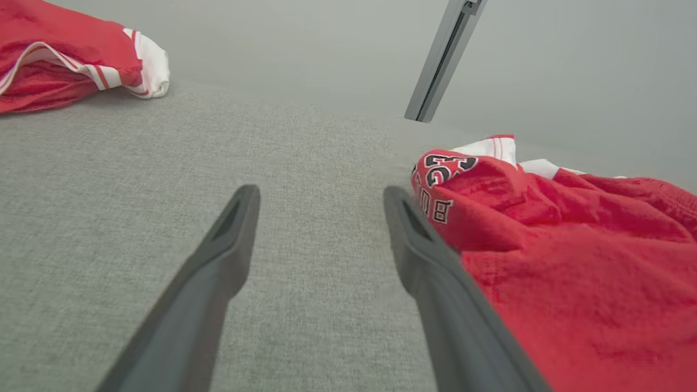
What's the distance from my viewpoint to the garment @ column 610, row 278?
about 0.203 metres
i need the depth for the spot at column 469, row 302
about 0.068 metres
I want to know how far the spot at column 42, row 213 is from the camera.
about 0.174 metres
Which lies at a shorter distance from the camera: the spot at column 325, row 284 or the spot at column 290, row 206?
the spot at column 325, row 284
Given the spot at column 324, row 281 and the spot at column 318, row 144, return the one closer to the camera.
the spot at column 324, row 281
